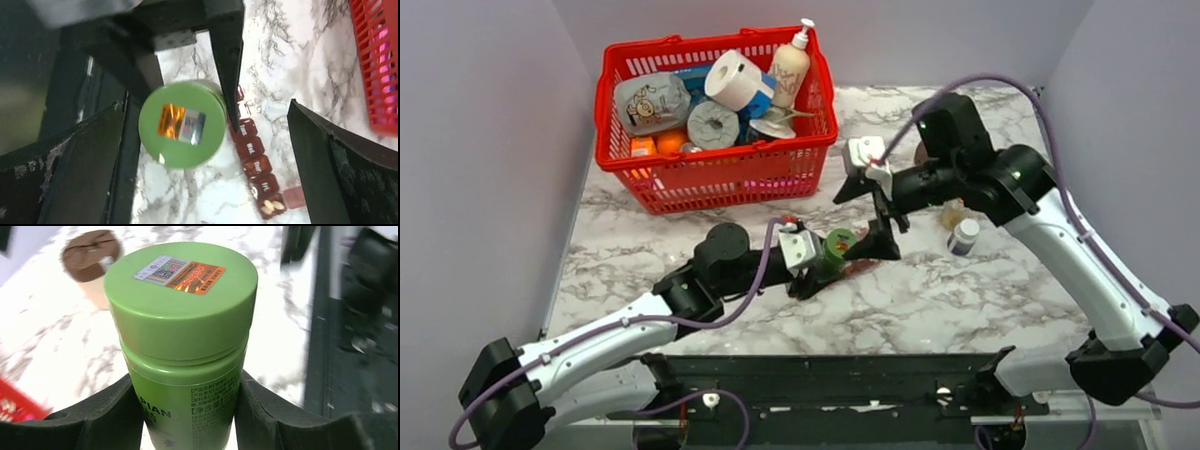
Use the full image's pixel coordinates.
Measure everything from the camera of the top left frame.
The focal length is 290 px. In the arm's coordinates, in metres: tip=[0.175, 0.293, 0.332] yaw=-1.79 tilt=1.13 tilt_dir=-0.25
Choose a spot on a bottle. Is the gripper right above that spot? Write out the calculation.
Bottle: pixel (182, 124)
Where the gripper would land: (203, 115)
Offset right in the image ≈ -0.012 m
Offset up in the image ≈ -0.005 m
Image right, in the arm's axes = (cos(yaw), sin(yaw)) = (cos(-1.79), sin(-1.79)) = (-0.217, -0.976)
Image up, in the arm's axes = (-sin(yaw), cos(yaw)) = (0.976, -0.217)
Move = offset right × image right + offset up × image up = -0.012 × (-0.217, -0.976) + (-0.005) × (0.976, -0.217) = (-0.002, 0.013) m
Goal = tip + move = (0.175, 0.293) + (-0.002, 0.013) = (0.173, 0.306) m
Length of the move = √((-0.002)² + 0.013²) = 0.013 m
Lined up (within 0.02 m)? 0.013 < 0.02, so yes
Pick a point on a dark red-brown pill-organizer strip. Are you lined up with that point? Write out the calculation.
Dark red-brown pill-organizer strip: pixel (255, 155)
Where the gripper would land: (203, 115)
Offset right in the image ≈ 0.082 m
Offset up in the image ≈ -0.027 m
Image right, in the arm's axes = (cos(yaw), sin(yaw)) = (cos(-1.79), sin(-1.79)) = (-0.217, -0.976)
Image up, in the arm's axes = (-sin(yaw), cos(yaw)) = (0.976, -0.217)
Move = offset right × image right + offset up × image up = 0.082 × (-0.217, -0.976) + (-0.027) × (0.976, -0.217) = (-0.044, -0.074) m
Goal = tip + move = (0.175, 0.293) + (-0.044, -0.074) = (0.131, 0.219) m
Length of the move = √((-0.044)² + (-0.074)²) = 0.086 m
Lined up (within 0.02 m)? 0.086 ≥ 0.02, so no
